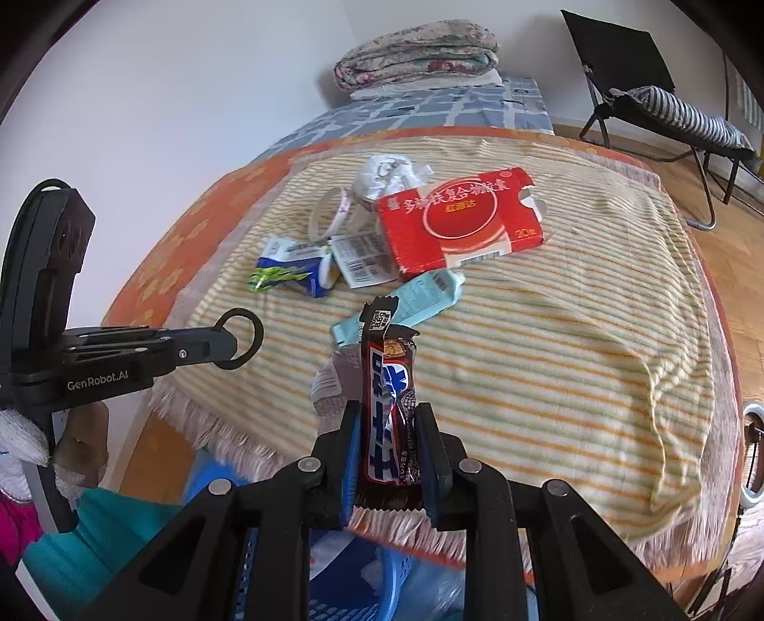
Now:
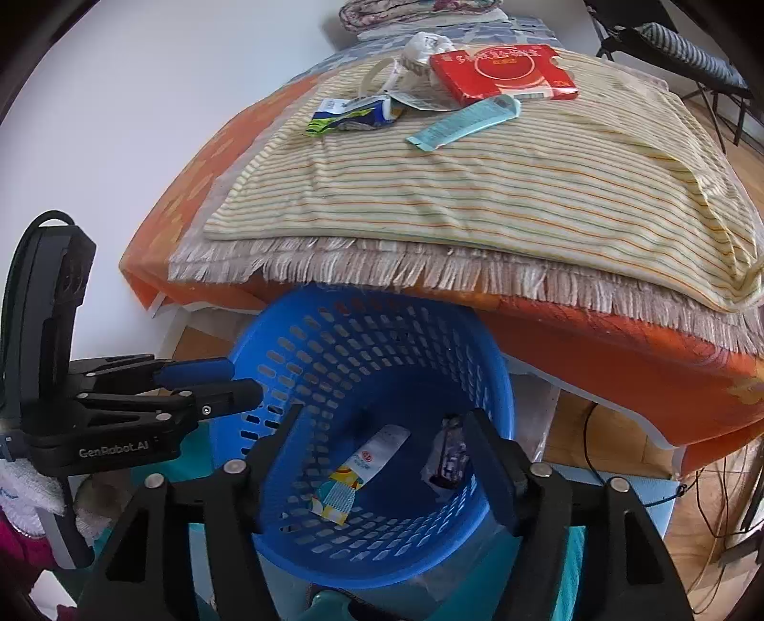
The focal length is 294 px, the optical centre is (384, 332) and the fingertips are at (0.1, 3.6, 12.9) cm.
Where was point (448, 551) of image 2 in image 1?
out of view
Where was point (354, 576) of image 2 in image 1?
out of view
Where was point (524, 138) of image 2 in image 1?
[451, 343]
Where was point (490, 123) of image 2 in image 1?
[420, 318]
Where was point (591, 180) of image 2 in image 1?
[508, 413]
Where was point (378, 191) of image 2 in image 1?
[297, 399]
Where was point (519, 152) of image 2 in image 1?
[438, 370]
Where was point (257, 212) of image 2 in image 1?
[205, 372]
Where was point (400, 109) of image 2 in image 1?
[337, 272]
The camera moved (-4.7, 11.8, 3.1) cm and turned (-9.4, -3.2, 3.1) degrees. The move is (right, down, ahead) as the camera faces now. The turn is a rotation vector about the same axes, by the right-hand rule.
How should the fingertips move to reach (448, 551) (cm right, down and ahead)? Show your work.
In image 1: out of view, so can't triangulate
Estimated depth ≈ 13.0 cm
Right of the camera ≈ 3.6 cm
Down from the camera ≈ 12.4 cm
Offset = (right, down, depth) - fingertips = (3.6, 12.4, 13.0) - (0.1, 3.6, 12.9) = (3.5, 8.8, 0.1) cm
Between the fingers? no
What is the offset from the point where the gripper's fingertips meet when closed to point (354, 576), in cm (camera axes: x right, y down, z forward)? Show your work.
In image 1: out of view, so can't triangulate
Estimated depth ≈ 13.7 cm
Right of the camera ≈ -1.9 cm
Down from the camera ≈ 15.4 cm
Offset = (right, down, depth) - fingertips = (-1.9, 15.4, 13.7) - (0.1, 3.6, 12.9) = (-2.0, 11.8, 0.8) cm
Between the fingers? no
